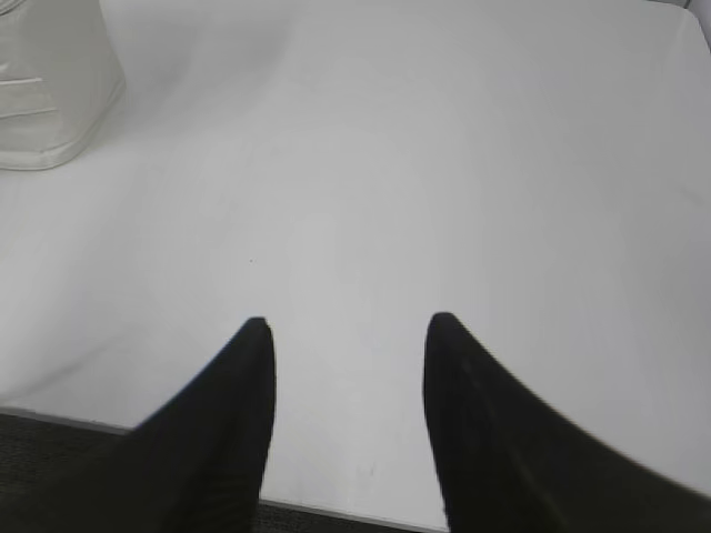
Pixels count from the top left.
the point at (489, 195) distance from viewpoint	38.8 cm
depth at the point at (166, 51)	46.9 cm
estimated depth of the point at (486, 496)	7.6 cm
the point at (599, 474) depth	6.4 cm
